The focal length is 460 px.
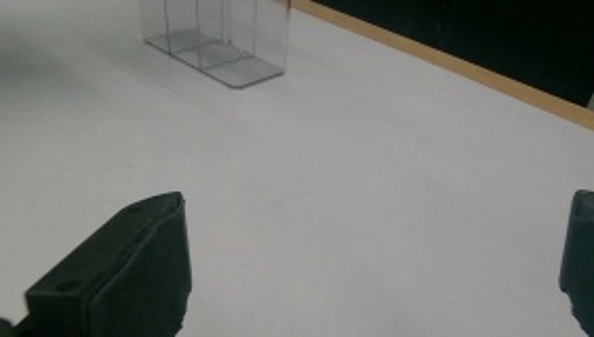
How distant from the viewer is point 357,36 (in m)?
0.498

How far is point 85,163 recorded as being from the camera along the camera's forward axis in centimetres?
27.1

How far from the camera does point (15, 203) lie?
0.785ft

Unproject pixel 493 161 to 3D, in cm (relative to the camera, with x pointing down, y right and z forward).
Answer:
(-0.5, 13.8, 31.1)

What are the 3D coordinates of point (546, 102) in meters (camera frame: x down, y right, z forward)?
(-0.067, 0.251, 0.443)

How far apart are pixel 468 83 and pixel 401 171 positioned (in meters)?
0.180

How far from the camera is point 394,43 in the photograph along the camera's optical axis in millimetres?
551

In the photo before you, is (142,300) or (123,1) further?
(123,1)

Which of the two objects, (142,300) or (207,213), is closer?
(142,300)

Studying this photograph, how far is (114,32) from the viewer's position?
435mm

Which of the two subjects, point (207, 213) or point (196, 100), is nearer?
point (207, 213)

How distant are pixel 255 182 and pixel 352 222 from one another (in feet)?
0.204

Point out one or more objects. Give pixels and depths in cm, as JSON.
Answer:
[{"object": "holder", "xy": [213, 5], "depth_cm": 33.9}]

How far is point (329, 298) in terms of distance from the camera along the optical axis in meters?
0.204

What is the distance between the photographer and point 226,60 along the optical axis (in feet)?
1.167

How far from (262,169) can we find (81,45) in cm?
22.8

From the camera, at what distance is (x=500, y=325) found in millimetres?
197
